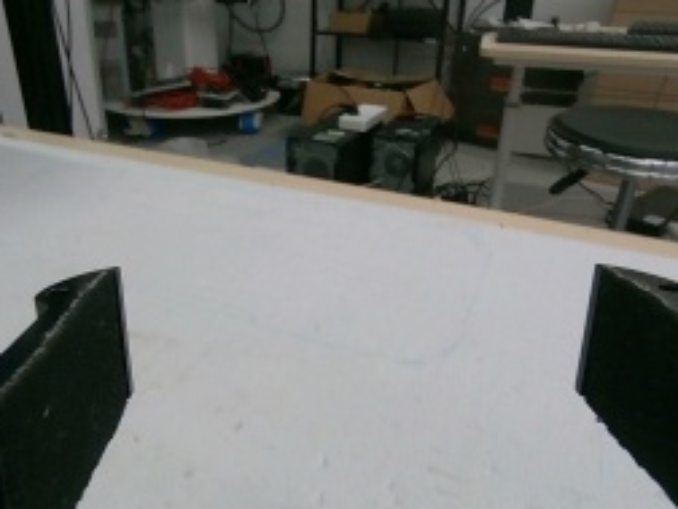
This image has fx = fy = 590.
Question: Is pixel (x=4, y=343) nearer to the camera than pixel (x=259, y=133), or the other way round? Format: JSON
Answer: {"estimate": "pixel (x=4, y=343)"}

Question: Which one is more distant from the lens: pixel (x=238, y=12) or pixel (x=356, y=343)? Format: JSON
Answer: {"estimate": "pixel (x=238, y=12)"}

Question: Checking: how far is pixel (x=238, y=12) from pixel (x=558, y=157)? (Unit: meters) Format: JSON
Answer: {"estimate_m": 3.01}

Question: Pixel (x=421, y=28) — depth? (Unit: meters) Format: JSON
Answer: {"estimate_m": 3.03}

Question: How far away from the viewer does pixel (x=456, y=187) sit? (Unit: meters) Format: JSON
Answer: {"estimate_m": 2.27}

